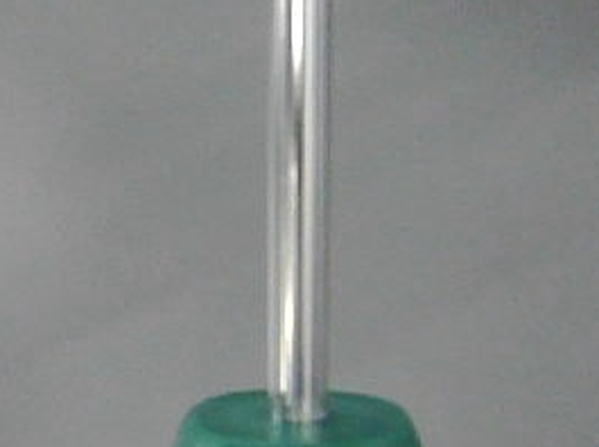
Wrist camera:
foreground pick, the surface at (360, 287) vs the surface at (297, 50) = the surface at (297, 50)
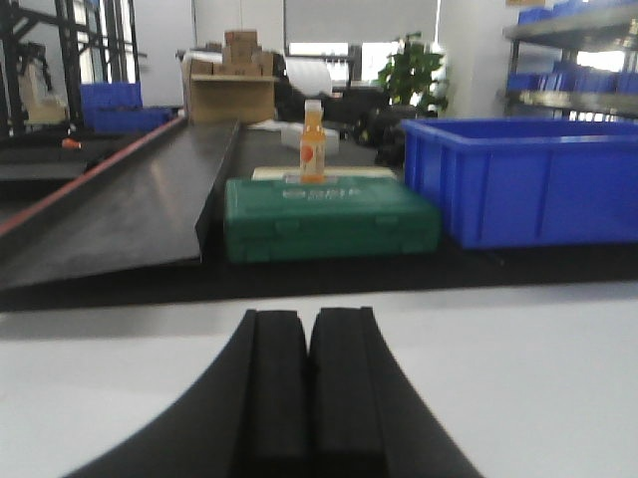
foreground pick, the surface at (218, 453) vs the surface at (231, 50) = the surface at (218, 453)
